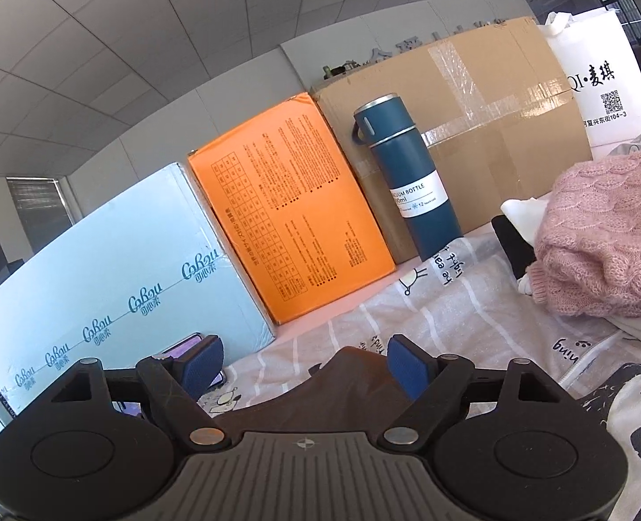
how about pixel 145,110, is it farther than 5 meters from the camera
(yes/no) no
